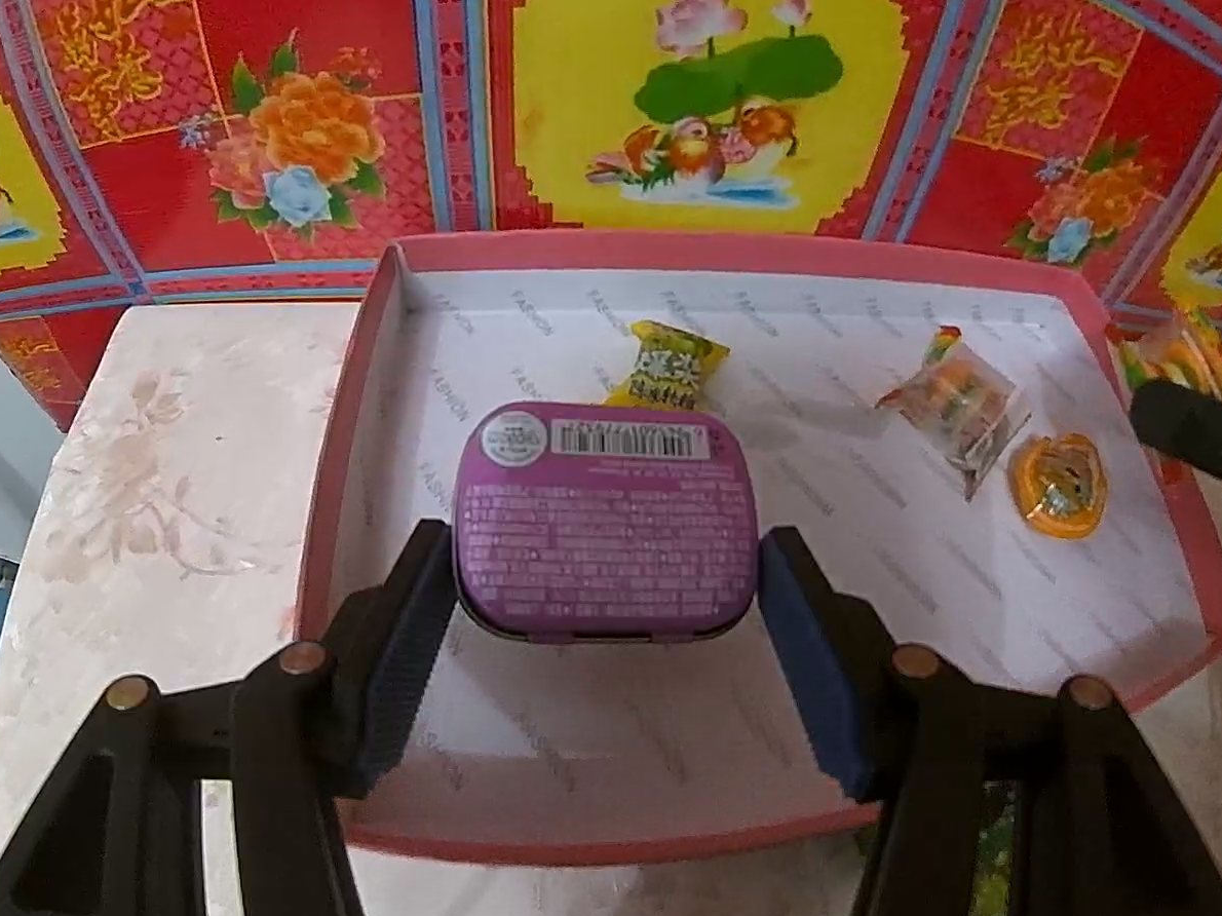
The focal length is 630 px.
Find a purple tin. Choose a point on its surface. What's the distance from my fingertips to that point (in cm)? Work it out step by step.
Where the fingertips would meet: pixel (602, 535), depth ≈ 13.1 cm
Purple tin: pixel (598, 522), depth ≈ 11.0 cm
Ahead = object depth - fingertip depth = 11.0 - 13.1 = -2.1 cm
Right of the fingertips ≈ -0.1 cm
Down from the fingertips ≈ -0.8 cm
Straight-line distance = √(ahead² + right² + down²) = √((-2.1)² + (-0.1)² + (-0.8)²) = 2.2 cm
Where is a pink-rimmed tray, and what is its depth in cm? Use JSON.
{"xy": [575, 753], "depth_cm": 13.0}
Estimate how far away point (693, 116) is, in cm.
17.2
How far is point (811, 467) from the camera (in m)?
0.184
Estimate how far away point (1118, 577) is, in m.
0.160
